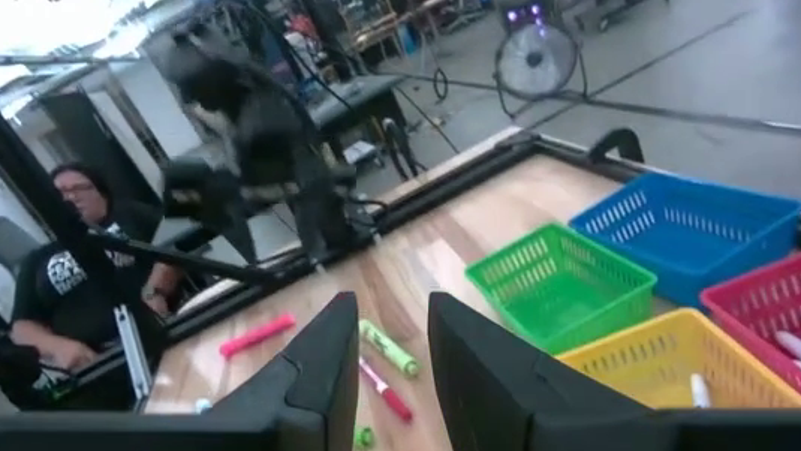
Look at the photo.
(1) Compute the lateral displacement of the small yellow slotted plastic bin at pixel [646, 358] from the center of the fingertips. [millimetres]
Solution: 211 millimetres right
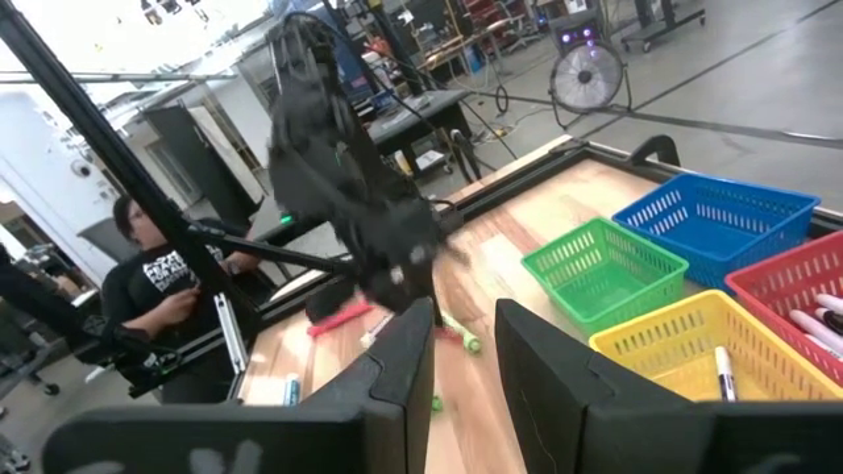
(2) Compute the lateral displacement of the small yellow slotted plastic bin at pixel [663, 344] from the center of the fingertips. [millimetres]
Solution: 195 millimetres right
